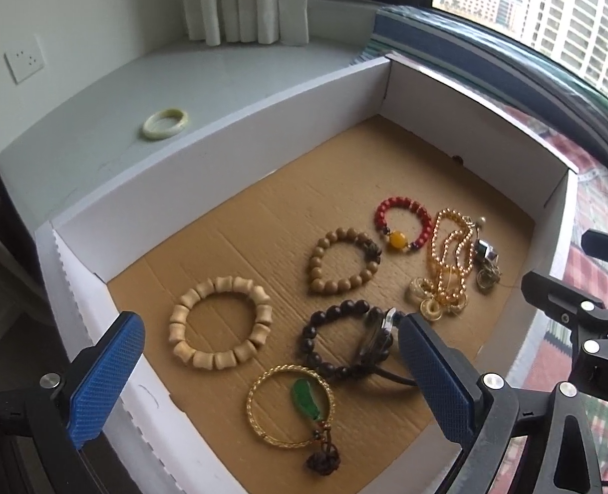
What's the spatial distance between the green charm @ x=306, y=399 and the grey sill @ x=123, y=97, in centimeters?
62.8
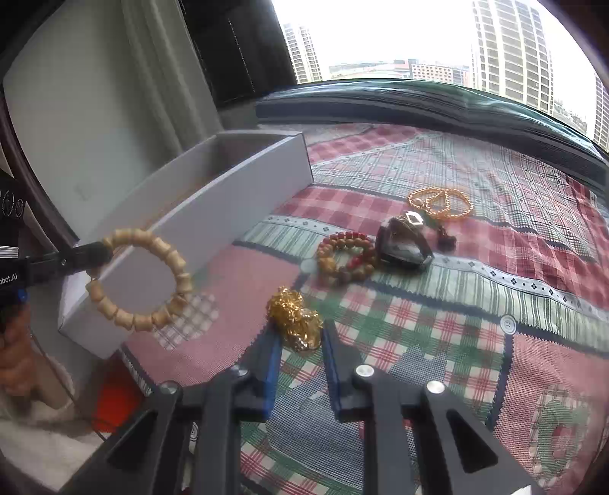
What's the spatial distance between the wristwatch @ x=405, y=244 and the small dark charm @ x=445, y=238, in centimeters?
5.4
